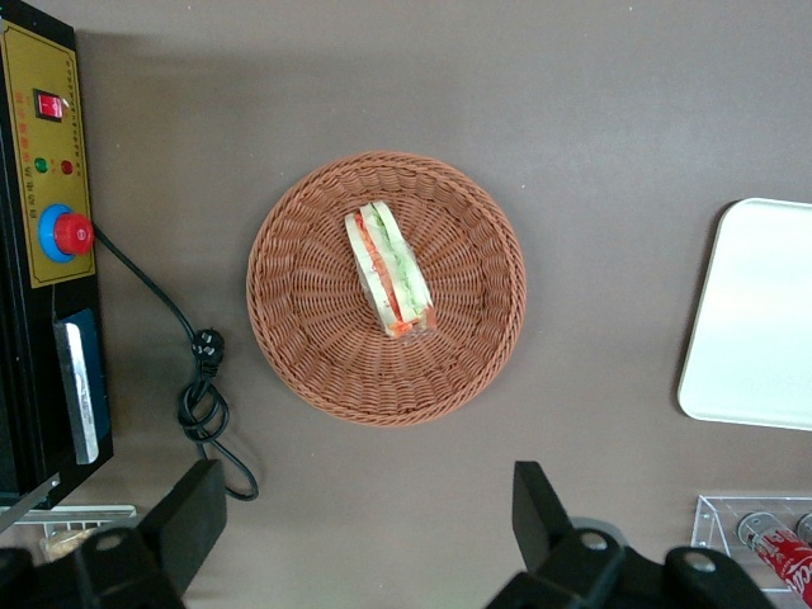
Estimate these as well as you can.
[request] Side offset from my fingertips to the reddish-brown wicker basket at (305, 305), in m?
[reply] 0.104 meters left
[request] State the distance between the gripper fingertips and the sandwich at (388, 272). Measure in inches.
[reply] about 12.5 inches
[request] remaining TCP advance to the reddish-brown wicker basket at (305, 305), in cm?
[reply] about 40.3 centimeters
